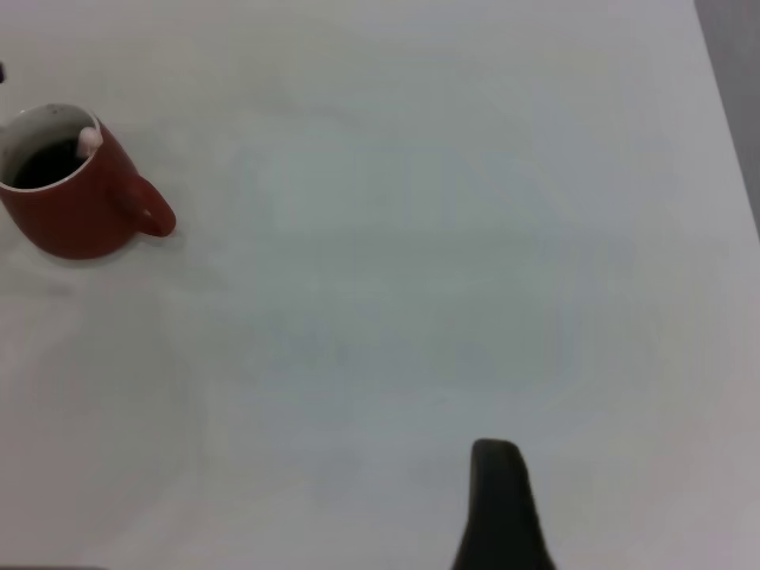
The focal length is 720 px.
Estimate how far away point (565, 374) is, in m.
0.51
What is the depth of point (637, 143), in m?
0.61
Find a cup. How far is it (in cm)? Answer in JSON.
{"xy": [71, 220], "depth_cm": 52.4}
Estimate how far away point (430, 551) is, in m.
0.46
